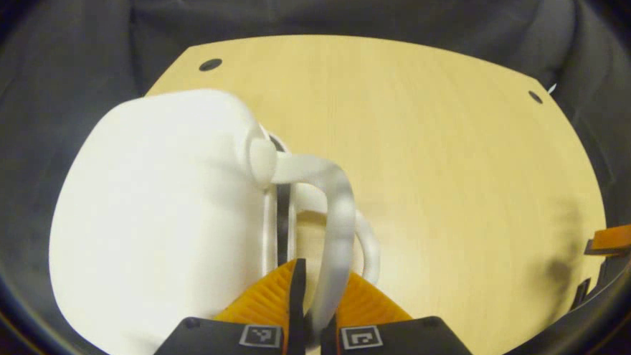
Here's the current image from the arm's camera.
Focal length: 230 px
Is the point at x=447, y=293 nearer the camera than the point at x=218, y=19 is?
Answer:
Yes.
From the wooden table near x=444, y=164, how far is the point at x=490, y=168, in cm? Round it. Don't use digits.
Answer:
Ten centimetres.
Roughly how much farther back than the point at x=280, y=108 is the point at x=196, y=23, in cm? Round it. Don't use digits.
Answer:
Twenty-one centimetres.
